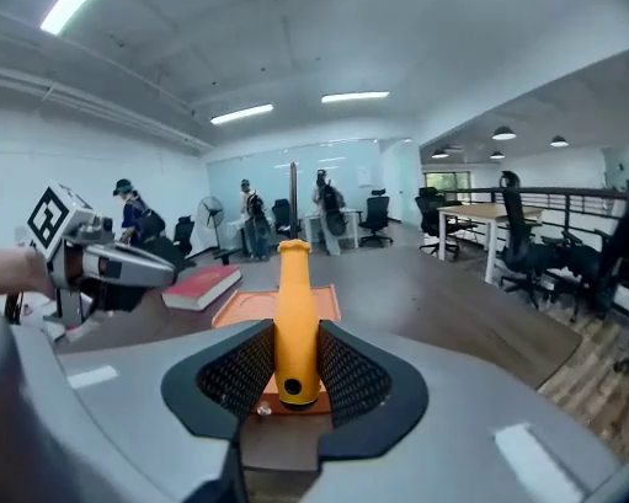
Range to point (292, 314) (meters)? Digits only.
0.11
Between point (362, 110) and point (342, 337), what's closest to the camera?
point (342, 337)
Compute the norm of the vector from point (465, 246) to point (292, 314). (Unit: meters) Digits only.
3.71
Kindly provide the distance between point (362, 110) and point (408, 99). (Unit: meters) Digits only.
1.19
